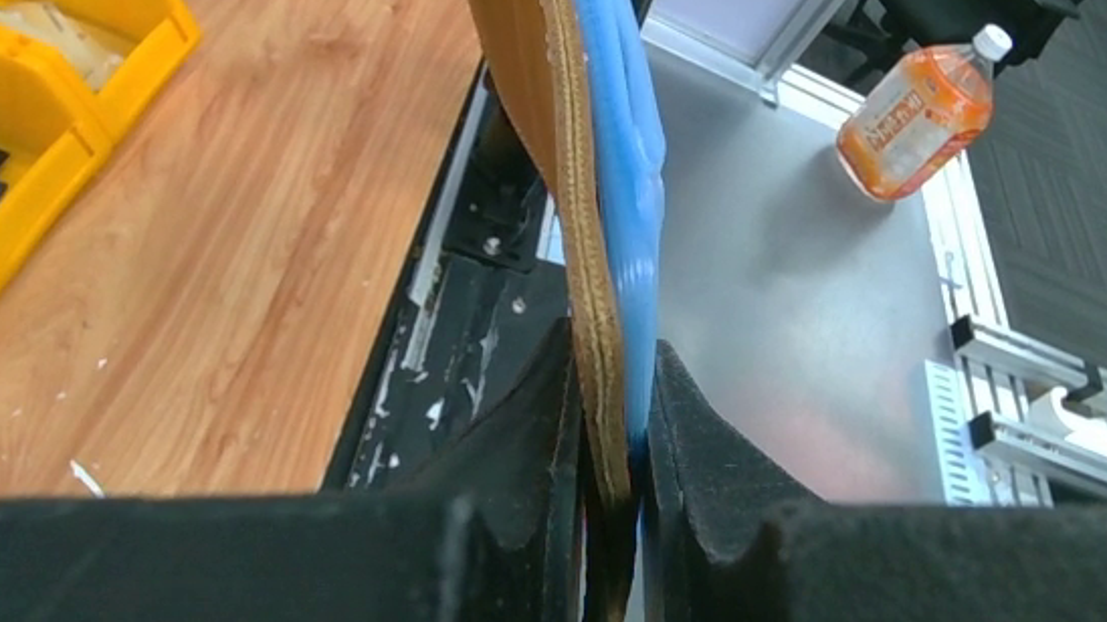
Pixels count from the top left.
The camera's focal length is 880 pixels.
Is a leftward move in the image the correct choice for getting from the brown leather to the orange bottle at [926, 112]? no
For an observer way out past the orange bottle at [926, 112] and the brown leather, facing the camera, which would be the foreground object, the brown leather or the orange bottle at [926, 112]? the orange bottle
If a robot asked for the rightmost of the orange bottle at [926, 112] and the brown leather picked the orange bottle at [926, 112], did it make a mistake? no
Consider two claims. First: the orange bottle at [926, 112] is farther from the lens than the brown leather. Second: the brown leather is farther from the lens than the orange bottle at [926, 112]. Which one is wrong, the second claim or the first claim? the second claim
